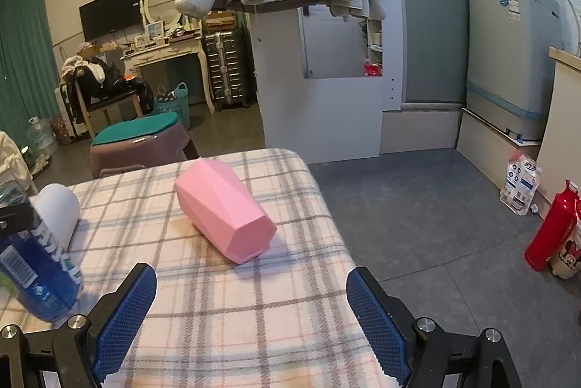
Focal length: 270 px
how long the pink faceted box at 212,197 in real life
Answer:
About 10.7 centimeters
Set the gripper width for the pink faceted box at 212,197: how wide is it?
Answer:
About 5.5 centimeters
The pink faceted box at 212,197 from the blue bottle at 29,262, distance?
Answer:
About 16.4 centimeters
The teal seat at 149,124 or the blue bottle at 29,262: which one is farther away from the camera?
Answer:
The teal seat
